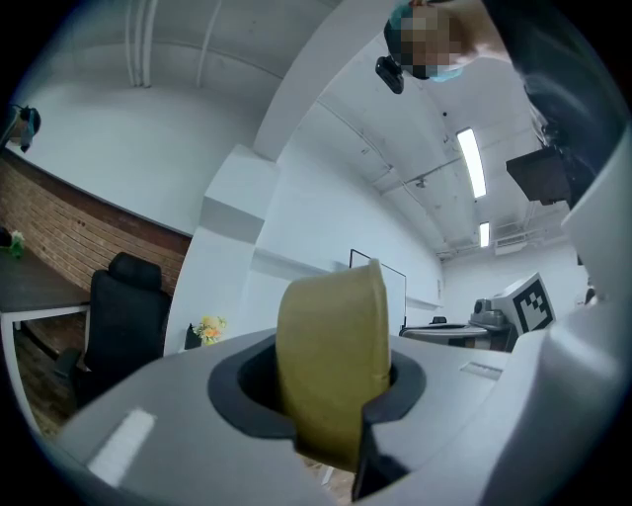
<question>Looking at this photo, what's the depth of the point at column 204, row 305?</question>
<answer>29.4in from the camera.</answer>
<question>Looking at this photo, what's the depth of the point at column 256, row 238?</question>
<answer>38.7in from the camera.</answer>
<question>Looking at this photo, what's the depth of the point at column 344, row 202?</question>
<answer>67.8in from the camera.</answer>
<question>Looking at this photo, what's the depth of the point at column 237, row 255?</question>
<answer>36.4in from the camera.</answer>
